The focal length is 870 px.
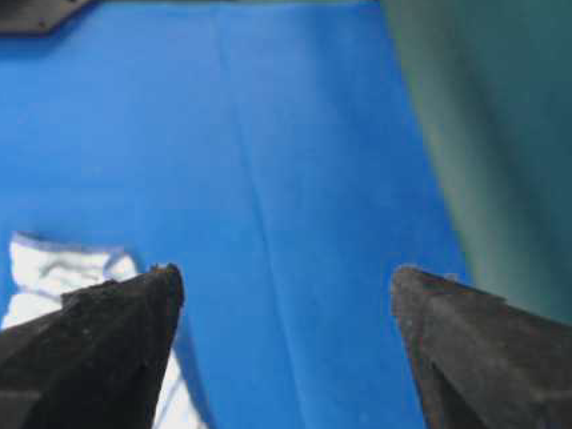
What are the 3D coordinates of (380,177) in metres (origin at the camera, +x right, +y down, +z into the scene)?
(0.070, -0.027, 0.640)

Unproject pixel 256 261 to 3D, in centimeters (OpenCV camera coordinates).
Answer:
(-2.0, 3.2, 57.6)

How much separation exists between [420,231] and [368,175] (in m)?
0.057

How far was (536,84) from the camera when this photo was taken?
560 millimetres

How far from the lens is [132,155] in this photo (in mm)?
600

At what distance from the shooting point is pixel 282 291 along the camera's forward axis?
0.568m

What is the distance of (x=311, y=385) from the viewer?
537mm

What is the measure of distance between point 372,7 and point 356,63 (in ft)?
0.225

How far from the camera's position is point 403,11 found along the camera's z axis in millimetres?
703

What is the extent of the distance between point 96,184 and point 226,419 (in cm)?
18.2

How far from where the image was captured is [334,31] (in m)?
0.710

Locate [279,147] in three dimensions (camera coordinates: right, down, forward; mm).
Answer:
(-5, -49, 633)

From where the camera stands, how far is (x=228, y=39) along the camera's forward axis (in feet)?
2.228

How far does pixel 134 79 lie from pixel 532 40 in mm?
280

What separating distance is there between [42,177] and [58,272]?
7.6cm

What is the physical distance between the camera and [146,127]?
2.019 feet

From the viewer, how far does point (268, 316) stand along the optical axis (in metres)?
0.556

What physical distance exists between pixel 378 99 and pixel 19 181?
0.918 feet
